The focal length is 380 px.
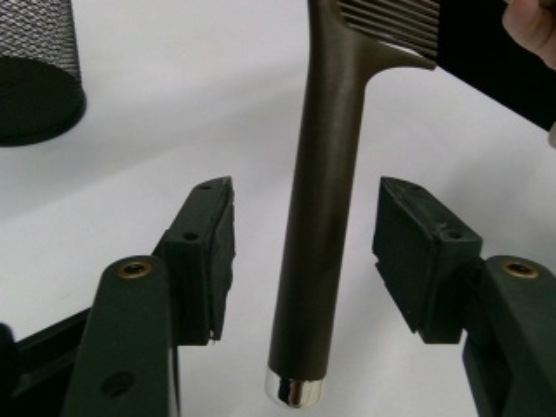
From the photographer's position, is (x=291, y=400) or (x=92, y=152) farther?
(x=92, y=152)

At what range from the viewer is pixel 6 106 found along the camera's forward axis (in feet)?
0.654

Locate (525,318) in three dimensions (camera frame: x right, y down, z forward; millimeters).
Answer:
(40, 18, 60)

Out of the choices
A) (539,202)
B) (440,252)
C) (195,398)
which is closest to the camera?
(440,252)

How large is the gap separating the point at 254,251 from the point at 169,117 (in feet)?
0.395

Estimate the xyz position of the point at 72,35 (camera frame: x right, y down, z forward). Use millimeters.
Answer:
(-113, -95, 207)

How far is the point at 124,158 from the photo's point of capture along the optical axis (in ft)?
0.758

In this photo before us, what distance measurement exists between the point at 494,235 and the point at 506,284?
9.67 inches

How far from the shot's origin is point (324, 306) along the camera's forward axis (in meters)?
0.101

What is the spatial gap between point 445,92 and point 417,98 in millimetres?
53

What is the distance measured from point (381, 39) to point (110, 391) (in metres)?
0.105

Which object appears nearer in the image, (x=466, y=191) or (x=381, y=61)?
(x=381, y=61)

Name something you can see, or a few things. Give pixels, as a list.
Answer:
- mesh cup (2, 72)

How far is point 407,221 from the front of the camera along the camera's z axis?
90 millimetres

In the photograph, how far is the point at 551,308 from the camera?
6.2 centimetres

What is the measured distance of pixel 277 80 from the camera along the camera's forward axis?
0.334 m

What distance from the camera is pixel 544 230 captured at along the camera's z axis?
304mm

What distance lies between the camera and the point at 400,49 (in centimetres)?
10.9
